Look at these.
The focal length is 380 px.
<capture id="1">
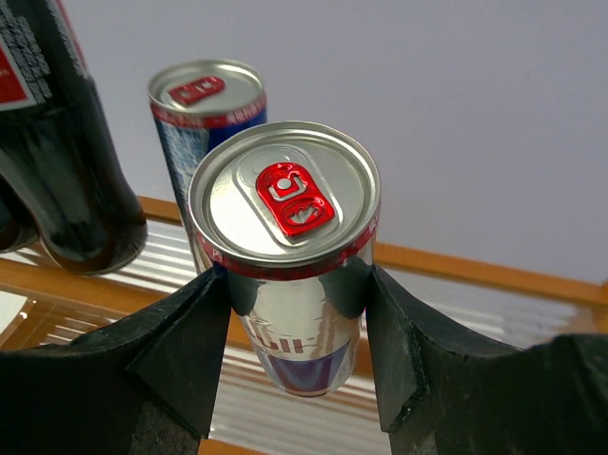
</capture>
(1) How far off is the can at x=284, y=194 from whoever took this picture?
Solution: 4 inches
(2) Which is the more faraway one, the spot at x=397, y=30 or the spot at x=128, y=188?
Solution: the spot at x=397, y=30
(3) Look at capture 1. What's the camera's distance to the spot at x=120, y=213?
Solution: 9 inches
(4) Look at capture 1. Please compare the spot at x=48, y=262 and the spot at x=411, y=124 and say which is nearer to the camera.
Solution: the spot at x=48, y=262
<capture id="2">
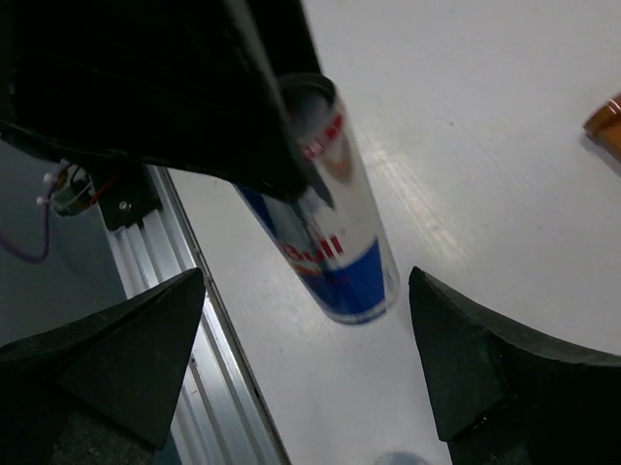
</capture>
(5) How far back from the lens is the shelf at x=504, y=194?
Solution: 13 inches
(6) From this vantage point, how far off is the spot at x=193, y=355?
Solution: 15 inches
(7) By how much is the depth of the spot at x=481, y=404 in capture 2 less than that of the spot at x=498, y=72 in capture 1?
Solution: 9 inches
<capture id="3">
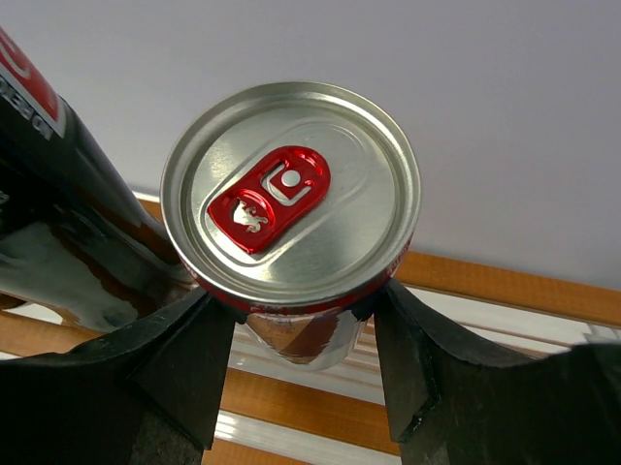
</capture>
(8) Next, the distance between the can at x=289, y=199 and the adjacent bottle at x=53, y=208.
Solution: 3 inches
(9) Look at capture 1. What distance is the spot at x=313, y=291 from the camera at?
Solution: 4 inches
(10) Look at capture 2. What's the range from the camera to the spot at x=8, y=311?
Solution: 18 inches
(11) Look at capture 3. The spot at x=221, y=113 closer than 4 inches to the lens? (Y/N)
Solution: Y
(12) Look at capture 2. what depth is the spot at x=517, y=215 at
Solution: 13 inches
